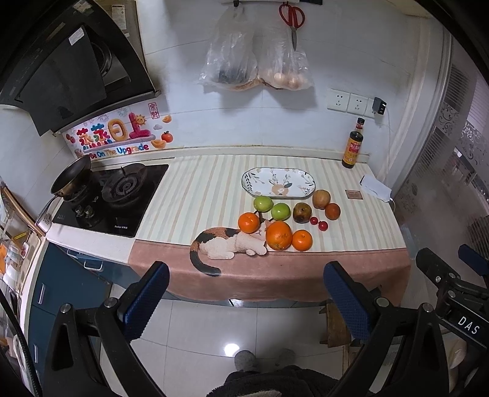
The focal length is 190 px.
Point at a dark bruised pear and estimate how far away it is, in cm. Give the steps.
Location: (302, 213)
Endpoints: (300, 223), (303, 202)
Apparent span = √((303 − 300)² + (223 − 202)²) = 21 px
Real span ≈ 6.8 cm
Depth = focal length × real span / apparent span = 190 × 6.8 / 21 = 61.5 cm
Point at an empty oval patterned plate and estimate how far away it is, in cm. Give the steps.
Location: (278, 182)
Endpoints: (240, 182), (316, 184)
Apparent span = √((316 − 240)² + (184 − 182)²) = 76 px
Real span ≈ 28.7 cm
Depth = focal length × real span / apparent span = 190 × 28.7 / 76 = 71.8 cm
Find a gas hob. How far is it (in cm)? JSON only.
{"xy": [116, 195], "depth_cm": 68.5}
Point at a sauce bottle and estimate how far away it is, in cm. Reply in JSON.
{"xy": [352, 146], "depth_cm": 68.6}
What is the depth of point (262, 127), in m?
0.744
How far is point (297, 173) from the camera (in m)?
0.726
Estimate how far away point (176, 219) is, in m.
0.625
